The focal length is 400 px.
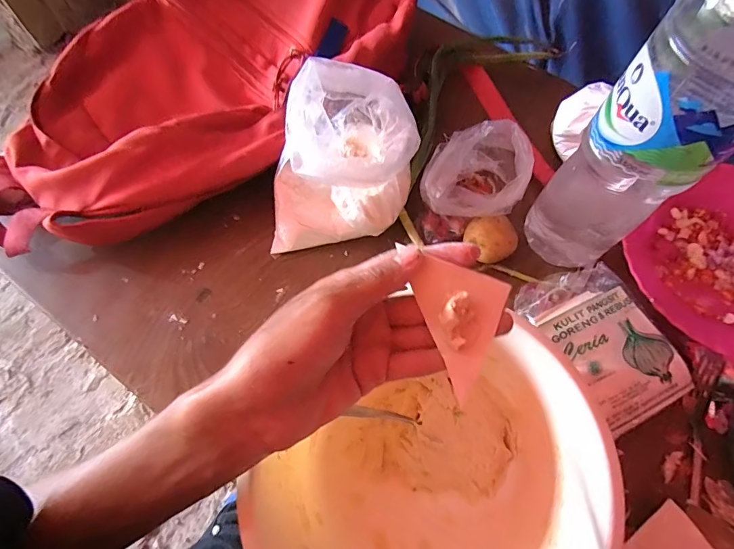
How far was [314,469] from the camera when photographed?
0.343 metres

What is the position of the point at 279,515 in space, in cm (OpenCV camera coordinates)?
(-6.1, 16.8, 28.2)

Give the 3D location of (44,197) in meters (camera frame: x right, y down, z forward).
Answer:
(-0.314, -0.075, 0.394)

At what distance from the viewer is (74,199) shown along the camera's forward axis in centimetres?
38.6

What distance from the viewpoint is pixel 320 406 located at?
214 millimetres

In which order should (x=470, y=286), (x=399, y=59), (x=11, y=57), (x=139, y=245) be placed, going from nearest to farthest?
(x=470, y=286) → (x=139, y=245) → (x=399, y=59) → (x=11, y=57)

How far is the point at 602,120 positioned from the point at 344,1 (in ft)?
1.170

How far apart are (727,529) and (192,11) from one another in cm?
74.6

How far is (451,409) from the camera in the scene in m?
0.345

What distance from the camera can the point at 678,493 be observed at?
34.5 cm

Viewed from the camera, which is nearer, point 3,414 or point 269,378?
point 269,378

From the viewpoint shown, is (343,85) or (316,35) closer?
(343,85)

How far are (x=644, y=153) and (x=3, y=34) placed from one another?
2154 millimetres

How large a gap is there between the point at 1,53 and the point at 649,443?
228.6 cm

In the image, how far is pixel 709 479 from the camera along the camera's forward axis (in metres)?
0.351

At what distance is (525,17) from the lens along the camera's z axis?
70.3 cm

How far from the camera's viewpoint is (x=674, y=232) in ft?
1.449

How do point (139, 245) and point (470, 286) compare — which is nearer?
point (470, 286)

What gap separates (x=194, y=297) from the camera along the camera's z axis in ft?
1.357

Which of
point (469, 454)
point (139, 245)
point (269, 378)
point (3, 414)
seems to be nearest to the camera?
point (269, 378)

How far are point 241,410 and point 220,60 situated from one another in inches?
18.14

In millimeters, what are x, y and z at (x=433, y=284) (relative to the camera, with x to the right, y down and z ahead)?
(37, 5, 225)

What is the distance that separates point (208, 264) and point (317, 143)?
174mm
